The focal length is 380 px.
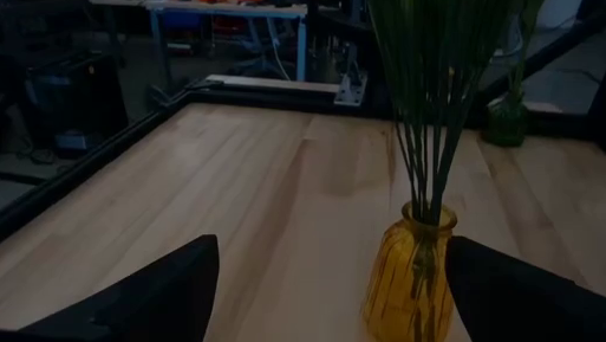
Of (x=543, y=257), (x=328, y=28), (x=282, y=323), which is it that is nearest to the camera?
(x=282, y=323)

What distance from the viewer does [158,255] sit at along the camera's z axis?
381mm

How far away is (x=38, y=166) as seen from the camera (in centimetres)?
223.9

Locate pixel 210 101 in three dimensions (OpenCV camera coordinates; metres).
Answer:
(-0.183, -0.138, 0.764)

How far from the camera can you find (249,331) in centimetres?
30.5

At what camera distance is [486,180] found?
1.722 ft

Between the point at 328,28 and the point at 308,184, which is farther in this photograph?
the point at 328,28

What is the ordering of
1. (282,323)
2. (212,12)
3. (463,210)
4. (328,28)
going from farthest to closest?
(212,12) > (328,28) > (463,210) > (282,323)

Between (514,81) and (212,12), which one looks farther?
(212,12)

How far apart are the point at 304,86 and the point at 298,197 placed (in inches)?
16.21

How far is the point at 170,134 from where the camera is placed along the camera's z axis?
2.064 feet

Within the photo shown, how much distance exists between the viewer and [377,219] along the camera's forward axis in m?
0.44

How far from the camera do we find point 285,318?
1.041 feet

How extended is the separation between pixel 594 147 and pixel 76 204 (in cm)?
77.4

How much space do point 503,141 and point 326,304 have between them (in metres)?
0.45

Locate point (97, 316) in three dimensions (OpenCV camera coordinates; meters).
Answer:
(-0.033, 0.024, 0.060)

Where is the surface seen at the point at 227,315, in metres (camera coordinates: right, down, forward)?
(-0.064, 0.123, 0.320)

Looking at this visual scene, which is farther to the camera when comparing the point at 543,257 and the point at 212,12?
the point at 212,12

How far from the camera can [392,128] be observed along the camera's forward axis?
2.213ft

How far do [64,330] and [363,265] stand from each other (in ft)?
1.12

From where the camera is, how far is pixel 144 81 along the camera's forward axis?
344.4 centimetres

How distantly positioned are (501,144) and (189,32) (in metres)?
3.86

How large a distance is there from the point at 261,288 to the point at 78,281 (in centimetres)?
17.1
